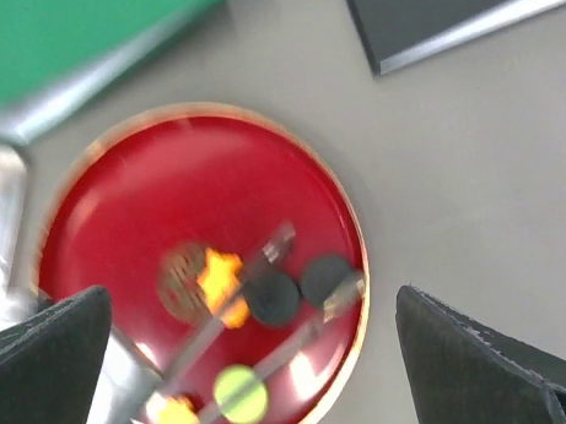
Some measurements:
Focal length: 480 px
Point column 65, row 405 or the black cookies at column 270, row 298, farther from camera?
the black cookies at column 270, row 298

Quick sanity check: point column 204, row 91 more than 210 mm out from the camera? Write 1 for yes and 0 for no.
1

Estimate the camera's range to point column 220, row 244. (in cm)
42.1 cm

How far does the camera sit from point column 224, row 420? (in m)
0.393 m

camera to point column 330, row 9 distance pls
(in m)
0.439 m

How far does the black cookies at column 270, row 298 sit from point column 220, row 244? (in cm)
6.8 cm

